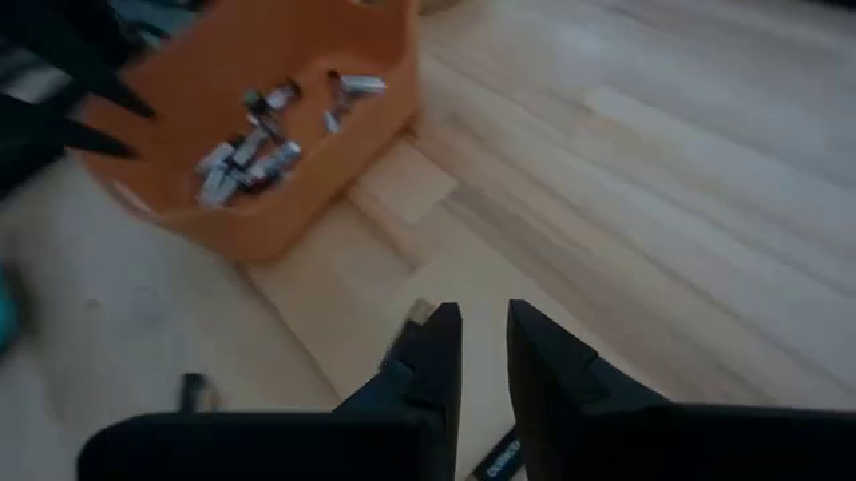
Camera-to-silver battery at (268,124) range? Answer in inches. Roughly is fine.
12 inches.
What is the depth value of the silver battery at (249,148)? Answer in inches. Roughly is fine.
13 inches.
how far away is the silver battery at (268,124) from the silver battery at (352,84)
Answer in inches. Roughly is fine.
3 inches.
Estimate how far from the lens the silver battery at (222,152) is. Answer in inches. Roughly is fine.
13 inches.
